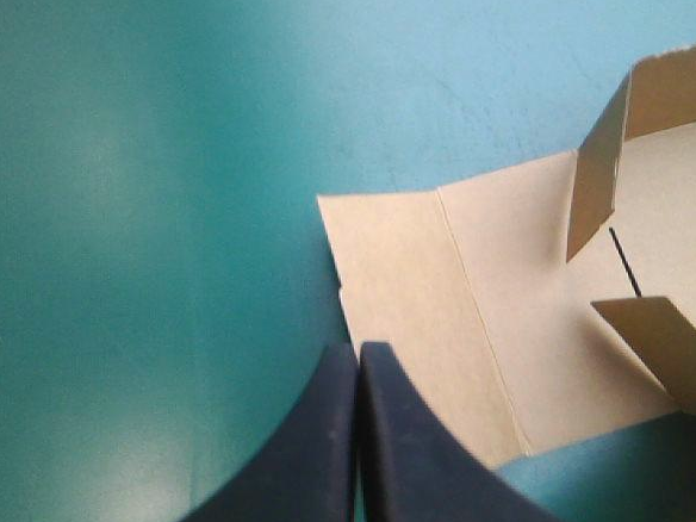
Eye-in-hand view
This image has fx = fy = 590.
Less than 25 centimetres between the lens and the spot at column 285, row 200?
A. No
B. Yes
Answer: A.
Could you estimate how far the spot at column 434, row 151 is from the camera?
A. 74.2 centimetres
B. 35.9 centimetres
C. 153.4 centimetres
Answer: B.
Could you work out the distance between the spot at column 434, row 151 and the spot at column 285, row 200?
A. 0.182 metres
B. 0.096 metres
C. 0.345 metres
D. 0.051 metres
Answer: B.
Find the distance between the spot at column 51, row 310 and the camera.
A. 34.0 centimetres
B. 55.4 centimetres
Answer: A.
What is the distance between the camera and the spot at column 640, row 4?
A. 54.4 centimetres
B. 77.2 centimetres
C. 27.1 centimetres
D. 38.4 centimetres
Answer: D.
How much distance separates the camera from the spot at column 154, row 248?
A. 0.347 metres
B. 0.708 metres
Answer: A.
